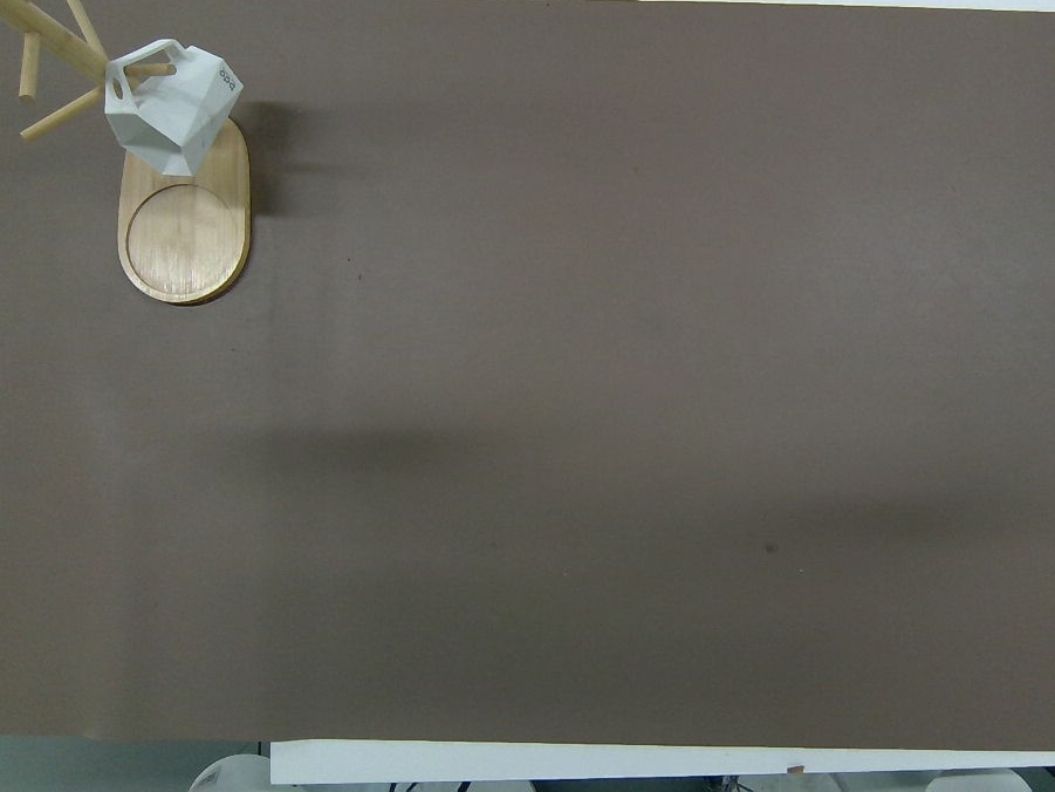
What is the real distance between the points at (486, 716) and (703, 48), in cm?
74.9
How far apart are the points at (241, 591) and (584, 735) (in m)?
0.381
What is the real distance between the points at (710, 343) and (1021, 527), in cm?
38.2
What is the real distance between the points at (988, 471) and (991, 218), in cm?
27.5
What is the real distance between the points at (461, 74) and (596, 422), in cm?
41.1
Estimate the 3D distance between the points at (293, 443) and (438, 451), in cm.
15.3
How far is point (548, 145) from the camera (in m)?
0.877
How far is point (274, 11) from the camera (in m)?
0.882
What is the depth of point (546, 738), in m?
0.817
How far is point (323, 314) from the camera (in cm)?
85.2
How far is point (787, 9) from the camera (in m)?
0.884
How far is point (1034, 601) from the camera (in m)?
0.838
